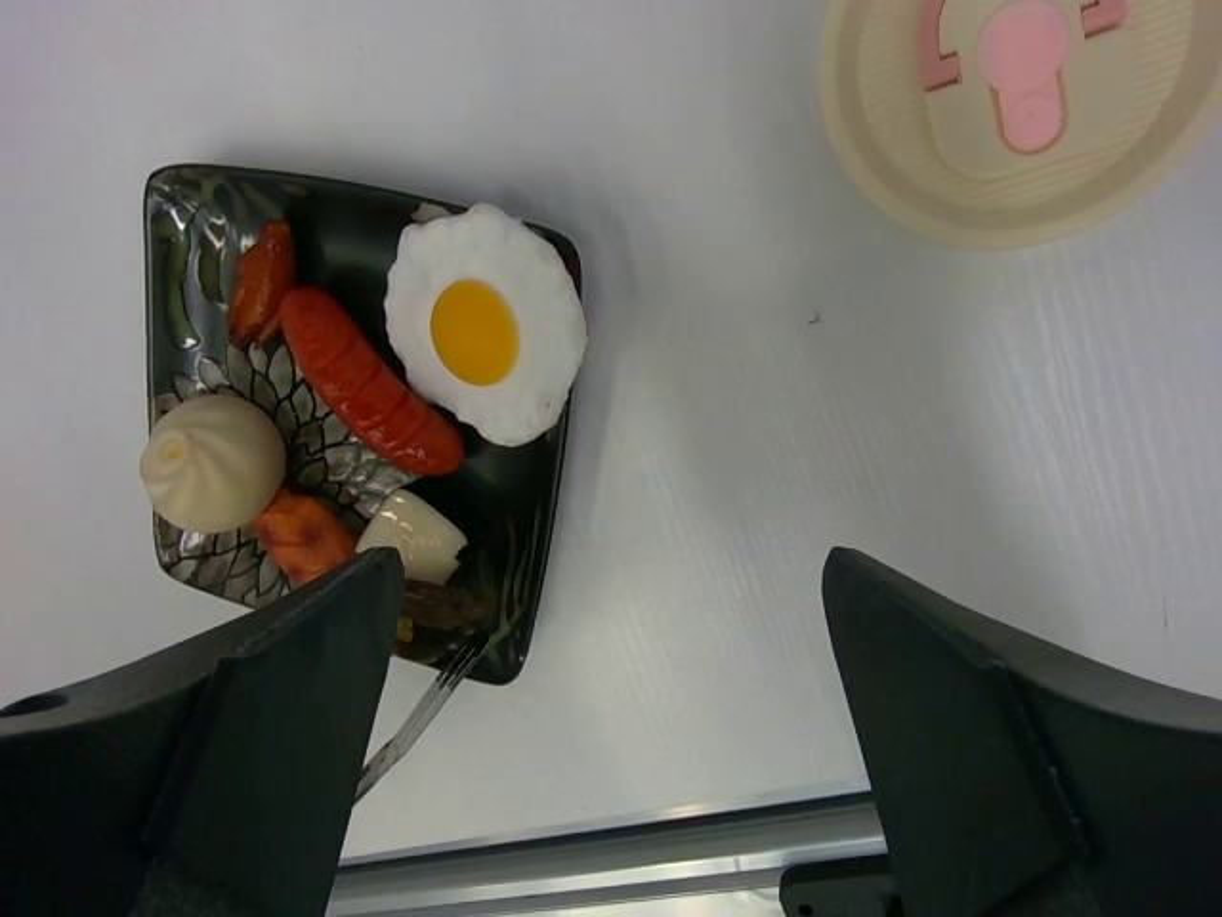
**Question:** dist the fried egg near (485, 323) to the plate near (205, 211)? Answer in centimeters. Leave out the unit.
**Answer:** 13.1

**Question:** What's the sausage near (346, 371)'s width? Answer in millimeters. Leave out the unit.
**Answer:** 27

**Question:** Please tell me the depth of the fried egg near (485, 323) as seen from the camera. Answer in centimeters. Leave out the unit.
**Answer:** 27.3

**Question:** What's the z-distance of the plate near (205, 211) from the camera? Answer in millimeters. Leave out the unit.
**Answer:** 298

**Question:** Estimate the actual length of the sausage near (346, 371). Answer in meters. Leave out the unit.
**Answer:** 0.091

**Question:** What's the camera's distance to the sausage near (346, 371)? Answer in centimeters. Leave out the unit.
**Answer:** 28.9

